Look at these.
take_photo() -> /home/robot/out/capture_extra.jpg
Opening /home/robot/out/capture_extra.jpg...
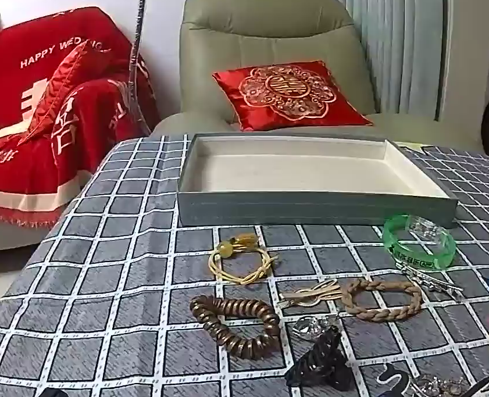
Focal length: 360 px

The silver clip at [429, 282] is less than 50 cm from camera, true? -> yes
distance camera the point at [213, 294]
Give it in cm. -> 24.9 cm
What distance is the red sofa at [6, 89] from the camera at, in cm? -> 133.8 cm
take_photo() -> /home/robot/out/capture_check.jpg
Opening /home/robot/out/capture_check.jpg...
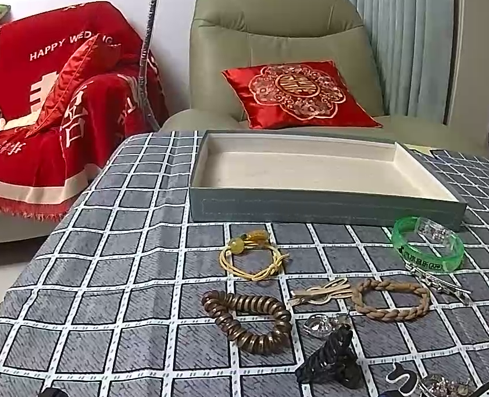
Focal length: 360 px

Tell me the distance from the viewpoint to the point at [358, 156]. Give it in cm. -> 52.5 cm
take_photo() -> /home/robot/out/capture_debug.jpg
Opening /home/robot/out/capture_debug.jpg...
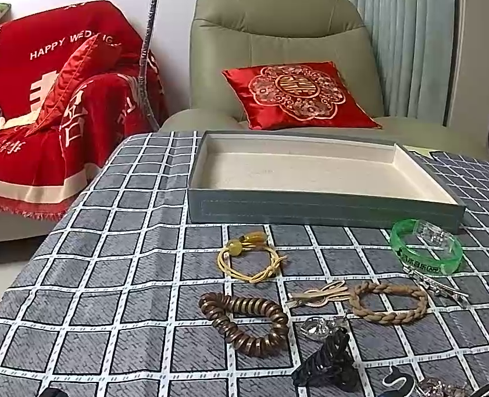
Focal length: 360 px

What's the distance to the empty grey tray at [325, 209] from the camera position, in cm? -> 33.6 cm
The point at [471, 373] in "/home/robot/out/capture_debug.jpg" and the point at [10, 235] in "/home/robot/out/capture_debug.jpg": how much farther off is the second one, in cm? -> 86.5 cm
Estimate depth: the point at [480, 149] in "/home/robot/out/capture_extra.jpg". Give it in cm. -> 91.2 cm
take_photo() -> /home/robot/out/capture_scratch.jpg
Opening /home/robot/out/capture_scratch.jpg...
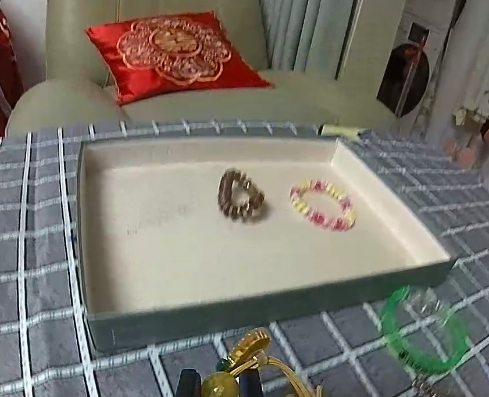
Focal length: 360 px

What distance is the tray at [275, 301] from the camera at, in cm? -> 20.3 cm
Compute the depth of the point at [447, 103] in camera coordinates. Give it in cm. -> 218.0 cm
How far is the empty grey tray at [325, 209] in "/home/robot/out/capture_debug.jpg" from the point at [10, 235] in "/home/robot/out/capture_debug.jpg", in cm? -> 113.2 cm
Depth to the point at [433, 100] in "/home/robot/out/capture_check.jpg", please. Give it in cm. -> 125.9 cm
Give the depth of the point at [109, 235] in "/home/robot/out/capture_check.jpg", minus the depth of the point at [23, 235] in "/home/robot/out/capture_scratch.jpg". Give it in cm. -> 8.2 cm
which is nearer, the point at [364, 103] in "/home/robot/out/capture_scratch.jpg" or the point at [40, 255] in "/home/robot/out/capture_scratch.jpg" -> the point at [40, 255] in "/home/robot/out/capture_scratch.jpg"
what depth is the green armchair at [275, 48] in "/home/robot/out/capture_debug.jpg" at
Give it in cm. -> 133.8 cm
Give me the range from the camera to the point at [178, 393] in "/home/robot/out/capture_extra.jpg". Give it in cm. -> 17.3 cm
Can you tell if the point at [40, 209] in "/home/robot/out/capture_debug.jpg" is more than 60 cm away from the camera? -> yes
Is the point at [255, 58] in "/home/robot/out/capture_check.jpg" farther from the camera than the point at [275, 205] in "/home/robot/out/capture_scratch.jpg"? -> yes
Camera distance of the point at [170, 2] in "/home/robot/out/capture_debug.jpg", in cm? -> 161.4 cm
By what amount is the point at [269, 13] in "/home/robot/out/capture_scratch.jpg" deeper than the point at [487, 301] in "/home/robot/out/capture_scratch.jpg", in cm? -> 104.2 cm
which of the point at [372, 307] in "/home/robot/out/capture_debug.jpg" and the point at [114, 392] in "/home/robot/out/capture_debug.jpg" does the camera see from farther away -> the point at [372, 307] in "/home/robot/out/capture_debug.jpg"
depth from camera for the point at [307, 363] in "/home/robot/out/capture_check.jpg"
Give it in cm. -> 18.3 cm
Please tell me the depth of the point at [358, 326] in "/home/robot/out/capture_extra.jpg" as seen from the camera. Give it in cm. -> 22.1 cm
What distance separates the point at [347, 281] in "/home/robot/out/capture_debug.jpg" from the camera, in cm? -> 26.7 cm
